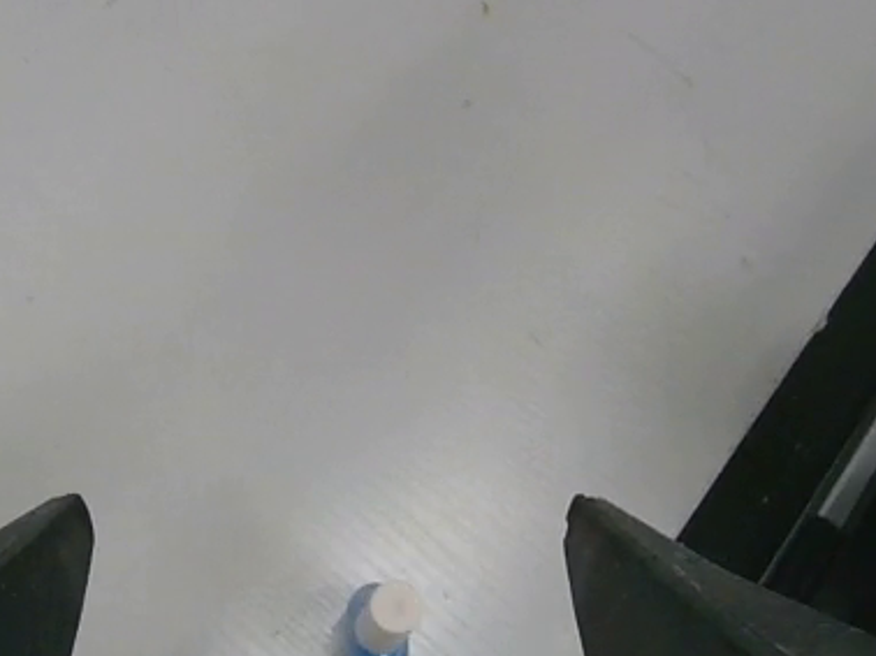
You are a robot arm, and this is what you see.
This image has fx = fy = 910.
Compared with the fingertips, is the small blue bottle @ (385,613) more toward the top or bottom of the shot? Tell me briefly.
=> The small blue bottle @ (385,613) is closer to the bottom edge than the fingertips.
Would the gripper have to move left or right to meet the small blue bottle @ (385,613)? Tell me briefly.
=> For alignment with the small blue bottle @ (385,613), the direction of travel is right.
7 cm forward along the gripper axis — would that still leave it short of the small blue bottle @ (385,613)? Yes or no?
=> No
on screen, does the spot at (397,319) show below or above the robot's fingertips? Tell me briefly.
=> The spot at (397,319) appears above the robot's fingertips in the 2D image.
